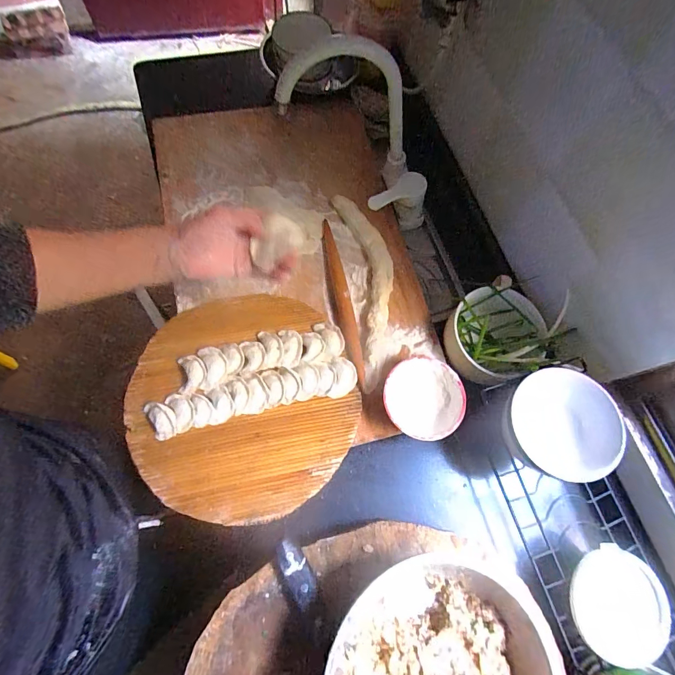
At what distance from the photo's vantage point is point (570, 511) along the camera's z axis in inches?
19.74

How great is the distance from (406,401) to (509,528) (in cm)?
27.7

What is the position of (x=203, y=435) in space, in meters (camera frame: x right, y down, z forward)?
(-0.184, 0.136, 0.527)

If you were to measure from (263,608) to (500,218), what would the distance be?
2.205ft

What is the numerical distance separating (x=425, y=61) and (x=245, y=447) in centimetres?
58.1

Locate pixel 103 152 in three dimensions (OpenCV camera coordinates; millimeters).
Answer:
(-979, -774, 1624)

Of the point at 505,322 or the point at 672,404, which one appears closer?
the point at 672,404

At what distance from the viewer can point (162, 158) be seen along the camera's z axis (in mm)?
693

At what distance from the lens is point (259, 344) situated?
561mm

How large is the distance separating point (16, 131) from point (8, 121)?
37 millimetres

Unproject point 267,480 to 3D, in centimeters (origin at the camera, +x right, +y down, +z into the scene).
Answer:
(-9.4, 19.4, 50.9)

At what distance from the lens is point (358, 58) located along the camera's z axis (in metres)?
0.498

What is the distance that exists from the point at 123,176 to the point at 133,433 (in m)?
1.538

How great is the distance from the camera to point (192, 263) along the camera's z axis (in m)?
0.421

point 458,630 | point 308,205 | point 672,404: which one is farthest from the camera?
point 308,205

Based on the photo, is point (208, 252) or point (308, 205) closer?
point (208, 252)

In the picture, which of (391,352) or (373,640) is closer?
(373,640)

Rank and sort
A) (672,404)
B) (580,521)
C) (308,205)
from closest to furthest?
(672,404)
(580,521)
(308,205)

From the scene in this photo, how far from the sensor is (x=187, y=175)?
2.272ft

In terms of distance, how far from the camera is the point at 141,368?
0.547m

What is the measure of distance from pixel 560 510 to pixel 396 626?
272 mm

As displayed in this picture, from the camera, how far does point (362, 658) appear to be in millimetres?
402

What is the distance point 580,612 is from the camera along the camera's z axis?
462 mm
